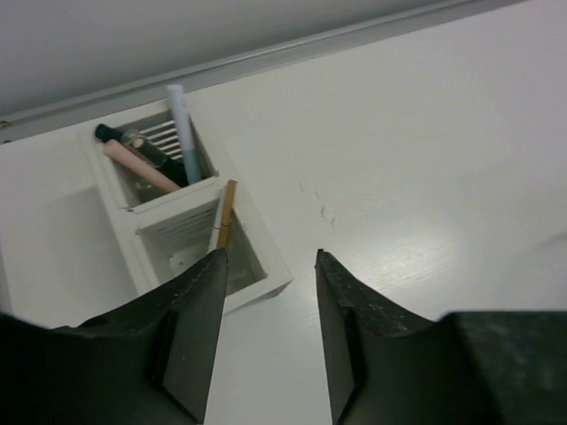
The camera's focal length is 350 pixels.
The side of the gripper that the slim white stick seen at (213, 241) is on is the left.
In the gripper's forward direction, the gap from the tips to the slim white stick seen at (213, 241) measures 9.2 centimetres.
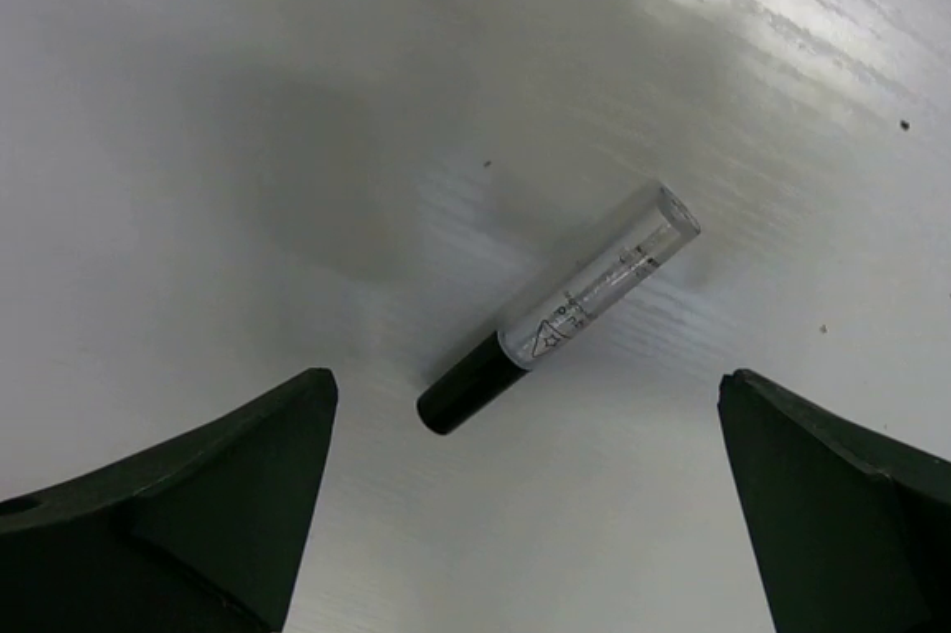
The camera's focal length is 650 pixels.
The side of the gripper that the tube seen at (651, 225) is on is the right.
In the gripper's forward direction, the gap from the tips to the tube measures 2.7 centimetres.
